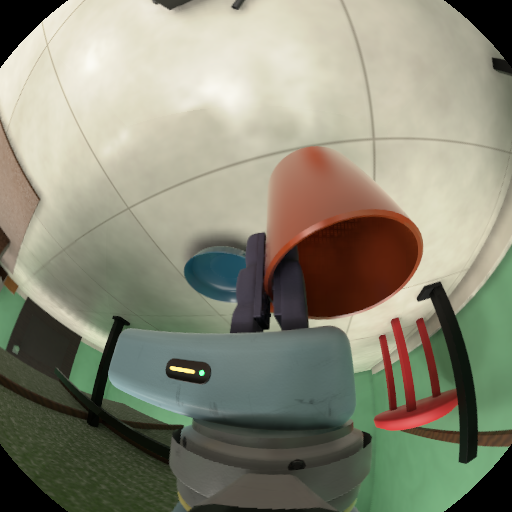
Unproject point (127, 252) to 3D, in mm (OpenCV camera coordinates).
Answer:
(-370, -10, 466)

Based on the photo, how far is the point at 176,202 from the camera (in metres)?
0.346

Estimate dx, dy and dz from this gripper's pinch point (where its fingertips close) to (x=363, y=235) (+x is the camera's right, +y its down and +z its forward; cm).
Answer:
(6.7, -0.5, 0.7)

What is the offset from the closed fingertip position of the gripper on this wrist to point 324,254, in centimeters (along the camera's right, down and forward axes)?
(4.1, 0.9, 2.4)

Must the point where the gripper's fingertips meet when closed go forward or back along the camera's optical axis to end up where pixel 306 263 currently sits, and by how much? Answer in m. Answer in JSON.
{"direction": "forward", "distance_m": 0.018}

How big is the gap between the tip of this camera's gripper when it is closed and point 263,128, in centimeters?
21.8

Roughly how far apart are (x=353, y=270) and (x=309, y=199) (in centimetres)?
7.7

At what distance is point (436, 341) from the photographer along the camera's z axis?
684 millimetres

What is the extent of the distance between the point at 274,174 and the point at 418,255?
3.92 inches

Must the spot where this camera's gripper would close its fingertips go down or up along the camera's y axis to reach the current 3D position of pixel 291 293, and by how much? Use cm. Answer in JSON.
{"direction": "down", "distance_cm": 2.6}

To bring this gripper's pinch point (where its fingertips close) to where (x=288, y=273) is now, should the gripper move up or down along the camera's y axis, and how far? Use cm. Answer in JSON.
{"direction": "down", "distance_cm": 1.8}

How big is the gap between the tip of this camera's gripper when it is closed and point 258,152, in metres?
0.216

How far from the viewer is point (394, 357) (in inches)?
47.61

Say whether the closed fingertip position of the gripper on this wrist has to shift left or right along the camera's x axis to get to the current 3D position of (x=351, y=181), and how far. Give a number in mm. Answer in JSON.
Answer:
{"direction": "right", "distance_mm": 27}

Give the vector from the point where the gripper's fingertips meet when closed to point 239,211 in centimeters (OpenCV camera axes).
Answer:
(-4.3, -7.5, 23.9)

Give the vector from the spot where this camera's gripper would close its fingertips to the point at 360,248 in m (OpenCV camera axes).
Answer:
(0.064, 0.005, 0.006)

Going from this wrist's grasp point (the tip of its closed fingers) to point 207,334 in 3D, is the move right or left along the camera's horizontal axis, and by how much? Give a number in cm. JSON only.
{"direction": "left", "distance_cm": 3.0}

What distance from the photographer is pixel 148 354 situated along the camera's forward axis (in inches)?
2.42

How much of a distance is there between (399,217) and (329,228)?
10.6 cm

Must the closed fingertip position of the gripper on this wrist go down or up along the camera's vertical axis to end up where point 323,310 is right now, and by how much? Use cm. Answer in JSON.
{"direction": "down", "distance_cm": 4.4}
